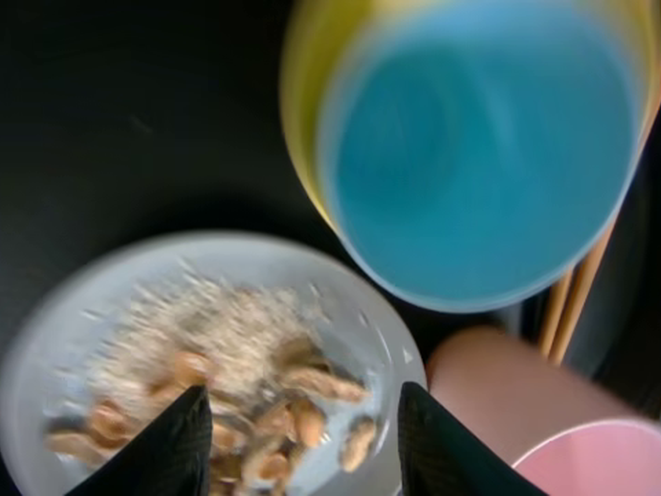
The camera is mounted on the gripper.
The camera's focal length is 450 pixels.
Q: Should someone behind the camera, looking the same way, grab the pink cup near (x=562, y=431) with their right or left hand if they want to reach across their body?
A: left
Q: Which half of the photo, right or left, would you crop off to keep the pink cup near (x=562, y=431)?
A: left
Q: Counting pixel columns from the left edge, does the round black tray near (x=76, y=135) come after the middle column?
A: no
